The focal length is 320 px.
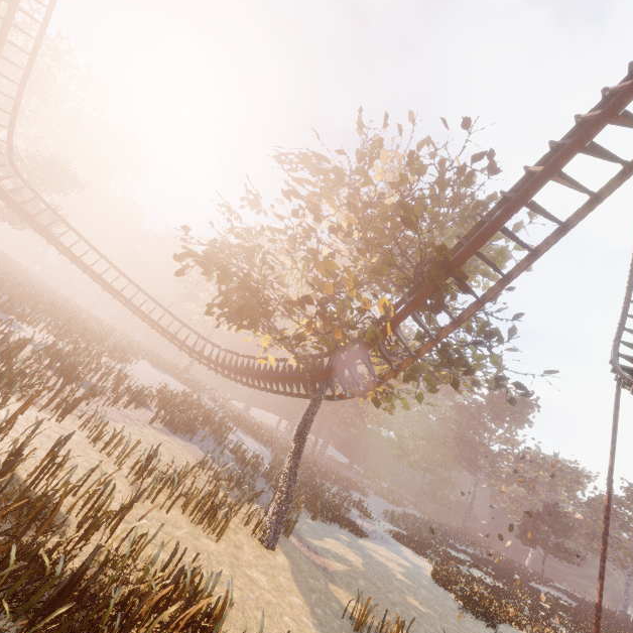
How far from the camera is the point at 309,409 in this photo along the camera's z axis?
48.8 feet

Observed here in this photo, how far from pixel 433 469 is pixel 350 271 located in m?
79.4

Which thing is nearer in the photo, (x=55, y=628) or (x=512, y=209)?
(x=55, y=628)

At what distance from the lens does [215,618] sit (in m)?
6.81

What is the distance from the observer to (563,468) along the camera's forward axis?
58540mm

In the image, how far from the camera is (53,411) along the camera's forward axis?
38.0 ft

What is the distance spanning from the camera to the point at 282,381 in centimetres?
1909

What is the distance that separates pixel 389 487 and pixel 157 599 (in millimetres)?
83309

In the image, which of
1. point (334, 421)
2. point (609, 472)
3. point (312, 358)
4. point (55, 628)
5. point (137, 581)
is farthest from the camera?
point (334, 421)

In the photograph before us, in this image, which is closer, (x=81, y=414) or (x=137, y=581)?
(x=137, y=581)

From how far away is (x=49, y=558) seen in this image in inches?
236

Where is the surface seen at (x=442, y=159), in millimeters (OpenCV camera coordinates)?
(5642, -6979, 14353)

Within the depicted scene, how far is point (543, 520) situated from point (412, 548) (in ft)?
82.3

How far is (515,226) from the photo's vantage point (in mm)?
16945

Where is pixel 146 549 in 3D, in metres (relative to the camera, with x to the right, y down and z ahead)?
(-4.26, 5.86, 8.11)

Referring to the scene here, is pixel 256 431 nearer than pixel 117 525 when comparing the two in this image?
No

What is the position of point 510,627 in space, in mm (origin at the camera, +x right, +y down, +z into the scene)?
(10818, 17327, 17838)

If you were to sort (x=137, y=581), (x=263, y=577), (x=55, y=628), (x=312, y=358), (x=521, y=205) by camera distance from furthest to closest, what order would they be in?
1. (x=312, y=358)
2. (x=263, y=577)
3. (x=521, y=205)
4. (x=137, y=581)
5. (x=55, y=628)

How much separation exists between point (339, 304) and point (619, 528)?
7463cm

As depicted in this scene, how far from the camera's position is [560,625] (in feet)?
74.2

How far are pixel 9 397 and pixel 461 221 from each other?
58.8 ft

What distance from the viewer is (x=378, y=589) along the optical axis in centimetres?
1492

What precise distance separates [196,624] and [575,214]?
1325cm
